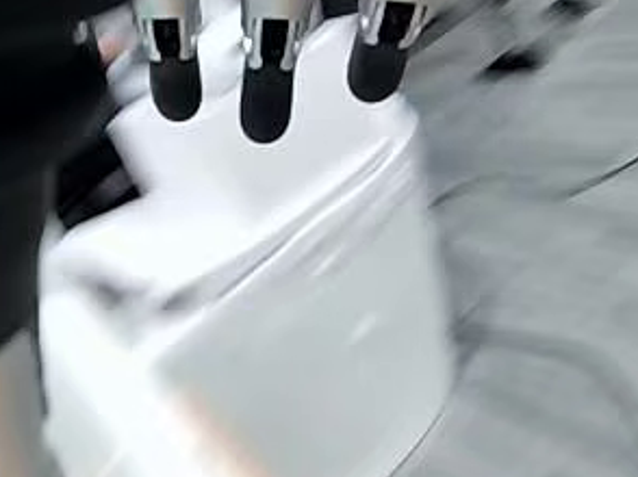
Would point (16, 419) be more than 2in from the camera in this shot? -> Yes.
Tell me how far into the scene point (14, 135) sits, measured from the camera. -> 2.2in.
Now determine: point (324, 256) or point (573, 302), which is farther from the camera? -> Point (573, 302).
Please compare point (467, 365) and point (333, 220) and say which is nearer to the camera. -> Point (333, 220).
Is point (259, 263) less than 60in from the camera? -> Yes.
